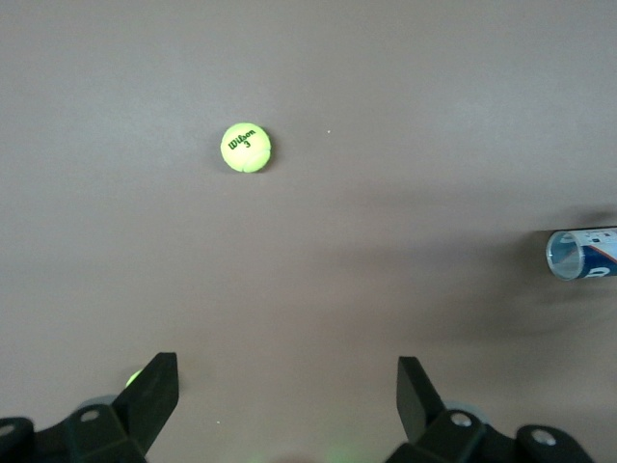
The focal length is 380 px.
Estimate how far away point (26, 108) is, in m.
0.54
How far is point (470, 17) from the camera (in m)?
0.53
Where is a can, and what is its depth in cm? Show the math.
Location: (576, 253)
Endpoints: (580, 229), (583, 277)
Apparent span = √((583 − 580)² + (277 − 229)²) = 48 px
True span ≈ 7.0 cm
Depth = focal length × true span ÷ apparent span = 380 × 7.0 ÷ 48 = 55.4 cm
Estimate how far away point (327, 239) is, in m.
0.59
